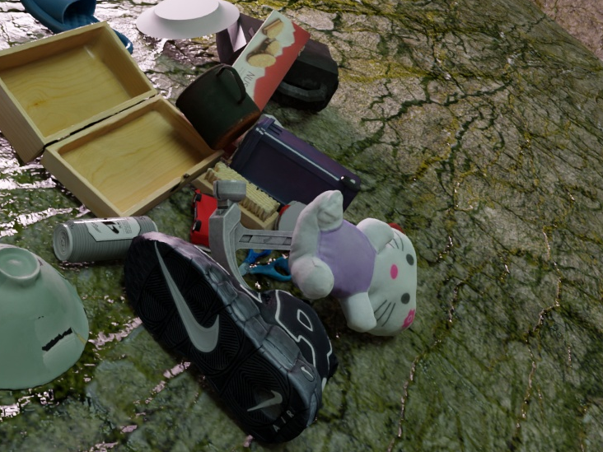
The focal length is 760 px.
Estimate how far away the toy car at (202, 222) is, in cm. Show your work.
Endpoints: (207, 194), (196, 245)
True size ≈ 6.2 cm
Size in the image = sqrt((207 - 196)^2 + (245 - 194)^2) = 52 px
Distance = focal length * true size / size in the image = 760 * 6.2 / 52 = 90.6 cm
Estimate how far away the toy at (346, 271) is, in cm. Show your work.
Endpoints: (293, 228), (415, 308)
True size ≈ 16.3 cm
Size in the image = sqrt((415 - 293)^2 + (308 - 228)^2) = 146 px
Distance = focal length * true size / size in the image = 760 * 16.3 / 146 = 84.8 cm
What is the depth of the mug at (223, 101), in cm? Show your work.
Endpoints: (196, 78), (242, 134)
True size ≈ 9.3 cm
Size in the image = sqrt((242 - 196)^2 + (134 - 78)^2) = 72 px
Distance = focal length * true size / size in the image = 760 * 9.3 / 72 = 98.2 cm
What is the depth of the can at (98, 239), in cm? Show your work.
Endpoints: (52, 238), (157, 230)
True size ≈ 11.0 cm
Size in the image = sqrt((157 - 52)^2 + (238 - 230)^2) = 105 px
Distance = focal length * true size / size in the image = 760 * 11.0 / 105 = 79.6 cm
